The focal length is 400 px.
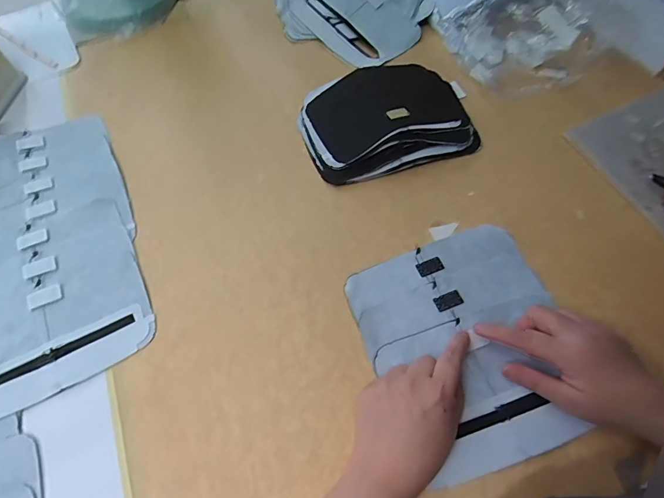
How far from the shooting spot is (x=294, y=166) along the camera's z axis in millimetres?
535

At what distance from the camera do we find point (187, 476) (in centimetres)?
36.0

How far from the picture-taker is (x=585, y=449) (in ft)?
1.15

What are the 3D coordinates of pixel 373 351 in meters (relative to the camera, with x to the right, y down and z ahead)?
(0.042, 0.101, 0.403)

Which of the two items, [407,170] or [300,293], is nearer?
[300,293]

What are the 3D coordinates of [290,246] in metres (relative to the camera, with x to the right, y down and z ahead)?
(-0.048, -0.003, 0.471)

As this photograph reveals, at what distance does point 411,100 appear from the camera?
530 millimetres

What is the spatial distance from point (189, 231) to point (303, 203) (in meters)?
0.14

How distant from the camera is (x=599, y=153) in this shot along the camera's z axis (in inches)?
20.21

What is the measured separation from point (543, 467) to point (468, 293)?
165 millimetres

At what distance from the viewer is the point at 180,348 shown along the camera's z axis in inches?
16.37

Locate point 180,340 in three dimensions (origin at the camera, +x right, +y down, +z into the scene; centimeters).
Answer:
(-15.5, 9.4, 42.0)

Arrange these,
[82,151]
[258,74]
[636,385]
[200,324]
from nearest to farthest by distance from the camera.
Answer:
[636,385]
[200,324]
[82,151]
[258,74]

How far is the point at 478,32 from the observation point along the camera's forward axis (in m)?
0.62

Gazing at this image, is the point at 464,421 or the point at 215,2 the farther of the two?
the point at 215,2

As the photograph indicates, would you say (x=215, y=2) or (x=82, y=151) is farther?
(x=215, y=2)

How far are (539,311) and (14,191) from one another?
634mm

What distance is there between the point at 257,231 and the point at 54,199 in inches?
10.58

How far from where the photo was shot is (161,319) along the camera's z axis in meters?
0.43

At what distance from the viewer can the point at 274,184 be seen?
53.1 cm

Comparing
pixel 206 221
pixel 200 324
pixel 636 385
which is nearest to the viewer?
pixel 636 385

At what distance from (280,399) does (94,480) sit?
0.566ft

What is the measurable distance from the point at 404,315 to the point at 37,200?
47.7 centimetres
